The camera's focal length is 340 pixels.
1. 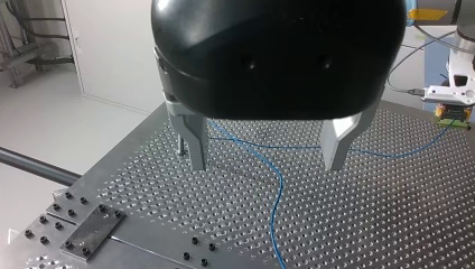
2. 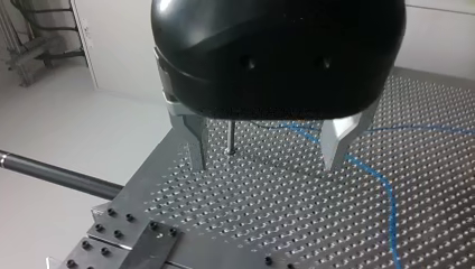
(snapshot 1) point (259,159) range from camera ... 0.74 m
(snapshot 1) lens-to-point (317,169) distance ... 0.73 m
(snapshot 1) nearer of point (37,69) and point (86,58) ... point (86,58)
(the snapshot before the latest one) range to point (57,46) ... 2.17 m
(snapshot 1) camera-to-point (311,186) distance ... 0.69 m
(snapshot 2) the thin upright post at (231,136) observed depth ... 0.60 m
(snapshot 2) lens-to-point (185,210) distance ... 0.52 m
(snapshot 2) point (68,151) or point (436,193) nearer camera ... point (436,193)
